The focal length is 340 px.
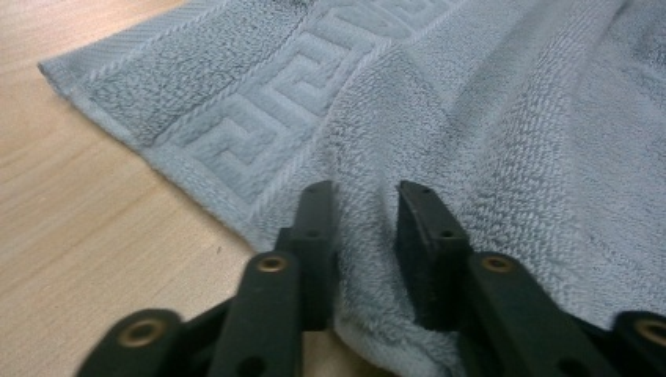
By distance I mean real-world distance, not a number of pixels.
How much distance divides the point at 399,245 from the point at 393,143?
44 millimetres

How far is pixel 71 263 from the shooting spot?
9.7 cm

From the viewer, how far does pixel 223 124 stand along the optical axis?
11.4cm

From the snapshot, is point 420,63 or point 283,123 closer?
point 283,123

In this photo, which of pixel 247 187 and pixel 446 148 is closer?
pixel 247 187

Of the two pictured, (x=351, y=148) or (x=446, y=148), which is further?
(x=446, y=148)

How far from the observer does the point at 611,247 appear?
0.12 meters

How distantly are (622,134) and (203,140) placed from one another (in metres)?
0.20

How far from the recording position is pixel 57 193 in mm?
106

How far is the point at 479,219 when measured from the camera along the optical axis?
0.330ft

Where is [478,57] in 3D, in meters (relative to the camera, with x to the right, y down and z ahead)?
(0.077, -0.068, 0.177)

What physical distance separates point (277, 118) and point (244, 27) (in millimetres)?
61

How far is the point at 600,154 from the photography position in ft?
0.51

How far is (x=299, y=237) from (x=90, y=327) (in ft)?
0.22

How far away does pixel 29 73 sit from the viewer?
12.7 cm

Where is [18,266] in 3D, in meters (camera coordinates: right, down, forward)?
(-0.087, 0.022, 0.094)

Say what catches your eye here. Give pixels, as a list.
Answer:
- towel [511,118]

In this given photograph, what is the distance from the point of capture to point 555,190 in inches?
3.90
